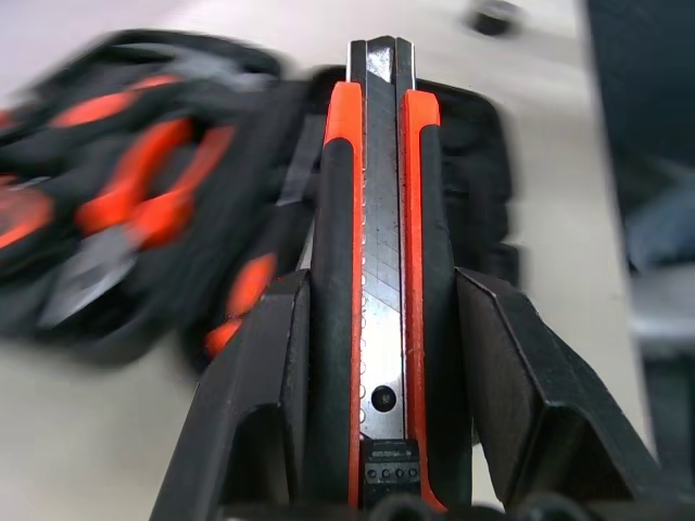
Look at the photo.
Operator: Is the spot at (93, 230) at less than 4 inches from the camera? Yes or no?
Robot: no
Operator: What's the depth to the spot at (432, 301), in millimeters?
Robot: Looks like 87 millimeters.
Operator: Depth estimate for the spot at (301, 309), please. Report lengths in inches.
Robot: It's roughly 3.1 inches from the lens.
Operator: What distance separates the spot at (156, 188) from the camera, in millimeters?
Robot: 218 millimeters from the camera.
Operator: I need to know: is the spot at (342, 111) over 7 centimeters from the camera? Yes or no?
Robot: yes
